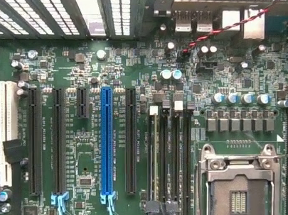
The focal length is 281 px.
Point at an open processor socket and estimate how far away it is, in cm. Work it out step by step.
Pixel: (239, 197)
Edges: (208, 194), (280, 194)
Apparent size = 280 - 208 = 72 px
Real size ≈ 6.7 cm
Depth = focal length * real size / apparent size = 281 * 6.7 / 72 = 26.1 cm
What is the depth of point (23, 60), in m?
0.24
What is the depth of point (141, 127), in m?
0.25
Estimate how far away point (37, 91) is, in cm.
23.6
